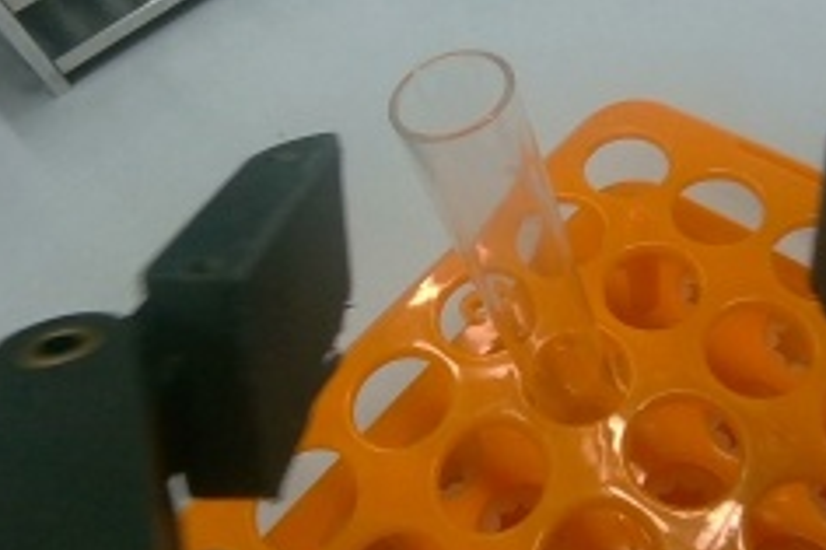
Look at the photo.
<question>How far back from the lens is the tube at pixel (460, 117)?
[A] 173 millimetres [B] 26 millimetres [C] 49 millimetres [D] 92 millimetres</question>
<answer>[D] 92 millimetres</answer>
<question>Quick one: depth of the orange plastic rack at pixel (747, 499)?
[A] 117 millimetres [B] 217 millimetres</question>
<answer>[A] 117 millimetres</answer>
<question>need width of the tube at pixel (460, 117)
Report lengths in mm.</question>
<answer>14 millimetres</answer>
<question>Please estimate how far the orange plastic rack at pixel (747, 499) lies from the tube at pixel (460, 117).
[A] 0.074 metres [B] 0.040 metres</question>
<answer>[A] 0.074 metres</answer>
